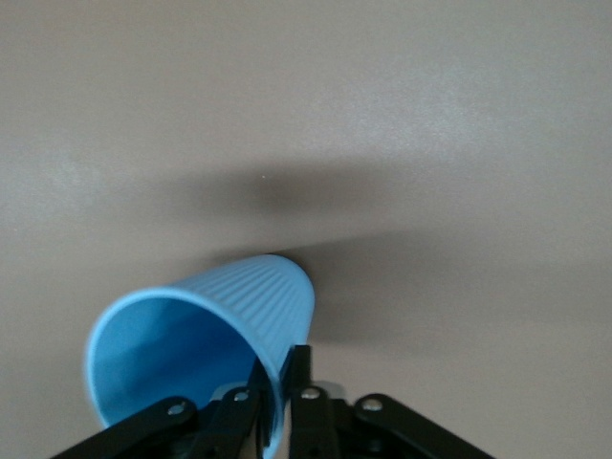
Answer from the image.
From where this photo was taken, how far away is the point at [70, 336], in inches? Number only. 10.7
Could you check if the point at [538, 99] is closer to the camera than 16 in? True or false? true
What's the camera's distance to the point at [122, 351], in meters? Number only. 0.156
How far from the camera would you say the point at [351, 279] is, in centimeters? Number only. 24.0
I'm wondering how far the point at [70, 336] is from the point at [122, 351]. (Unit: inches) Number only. 6.1
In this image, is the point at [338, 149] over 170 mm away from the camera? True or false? true
